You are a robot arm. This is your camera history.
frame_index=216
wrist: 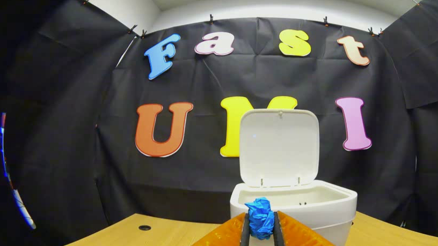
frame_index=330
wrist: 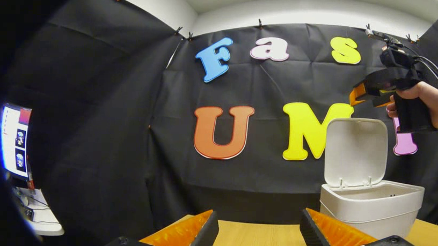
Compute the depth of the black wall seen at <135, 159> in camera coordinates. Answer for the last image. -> Roughly 74.7 cm.
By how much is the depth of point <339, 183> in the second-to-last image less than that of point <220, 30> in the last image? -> 46.9 cm.
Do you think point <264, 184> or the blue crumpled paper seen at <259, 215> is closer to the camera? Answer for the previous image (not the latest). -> The blue crumpled paper seen at <259, 215>.
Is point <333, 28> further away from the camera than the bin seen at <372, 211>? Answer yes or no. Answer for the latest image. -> Yes.
